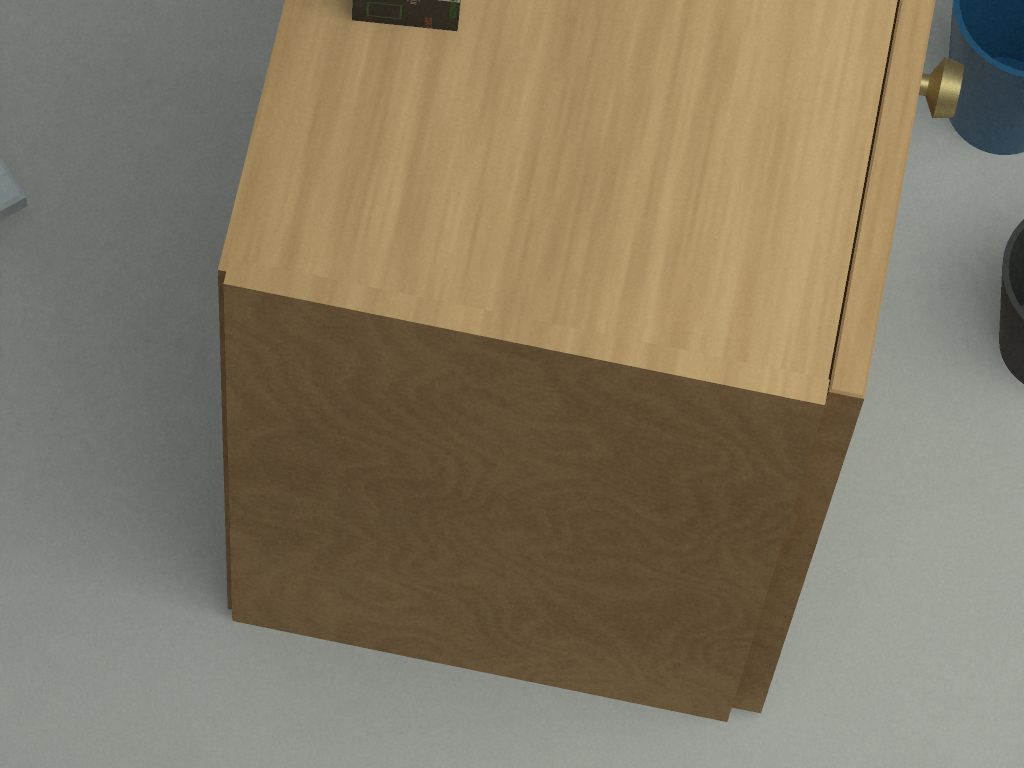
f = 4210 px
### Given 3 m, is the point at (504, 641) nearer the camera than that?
Yes

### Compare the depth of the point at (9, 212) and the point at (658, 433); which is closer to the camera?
point at (658, 433)

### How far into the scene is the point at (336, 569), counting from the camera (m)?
1.88

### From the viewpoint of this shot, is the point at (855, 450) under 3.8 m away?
Yes

